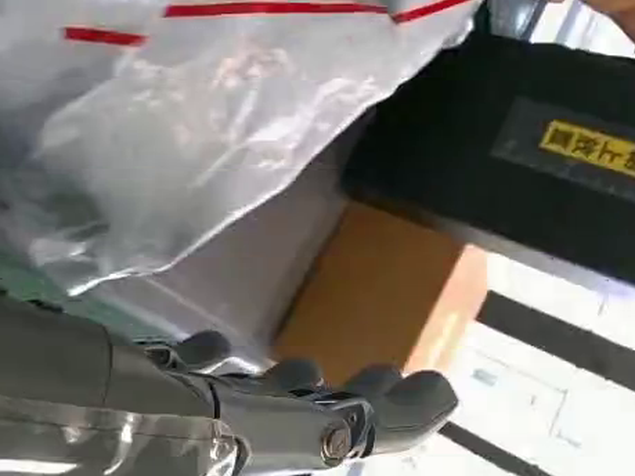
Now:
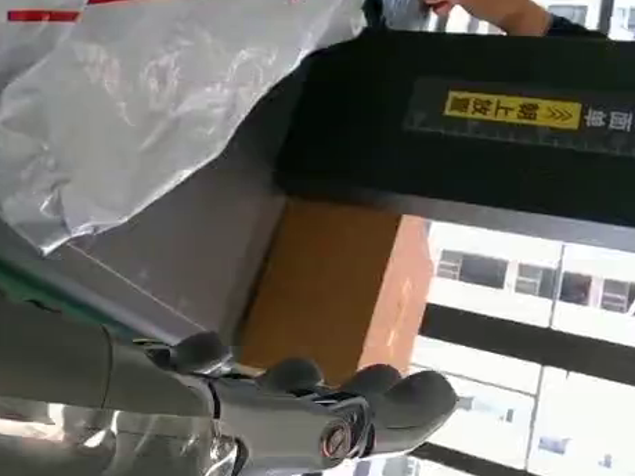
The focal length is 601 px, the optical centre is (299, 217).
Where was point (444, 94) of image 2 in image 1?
[545, 123]
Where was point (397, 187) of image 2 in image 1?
[470, 217]
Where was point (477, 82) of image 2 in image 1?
[586, 116]
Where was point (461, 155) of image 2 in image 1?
[551, 197]
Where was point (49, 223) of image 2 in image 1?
[79, 266]
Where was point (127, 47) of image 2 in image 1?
[197, 70]
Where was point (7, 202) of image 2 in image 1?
[36, 243]
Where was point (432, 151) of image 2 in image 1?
[518, 186]
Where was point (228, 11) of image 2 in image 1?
[321, 35]
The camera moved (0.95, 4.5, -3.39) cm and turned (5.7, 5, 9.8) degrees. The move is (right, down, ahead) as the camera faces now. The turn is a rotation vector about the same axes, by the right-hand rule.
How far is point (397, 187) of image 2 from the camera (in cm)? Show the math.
Match in image 1: (470, 217)
Lens distortion: small
Corrected for the turn = (470, 217) rotated by (-5.7, -5, -9.8) degrees = (418, 252)
Disparity in y = 252 - 187 = 65 px
Pixels from centre = 252 - 217 = 35 px
Depth = (focal length × move down - pixels from centre × move ahead) / disparity = (601 × 4.5 - 35 × (-3.39)) / 65 = (2704.5 - (-118.65)) / 65 = 2823.15 / 65 = 43.4 cm
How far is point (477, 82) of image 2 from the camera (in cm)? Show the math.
Match in image 1: (586, 116)
Lens distortion: small
Corrected for the turn = (586, 116) rotated by (-5.7, -5, -9.8) degrees = (505, 138)
Disparity in y = 138 - 82 = 56 px
Pixels from centre = 138 - 217 = -79 px
Depth = (focal length × move down - pixels from centre × move ahead) / disparity = (601 × 4.5 - (-79) × (-3.39)) / 56 = (2704.5 - 267.81) / 56 = 2436.69 / 56 = 43.5 cm
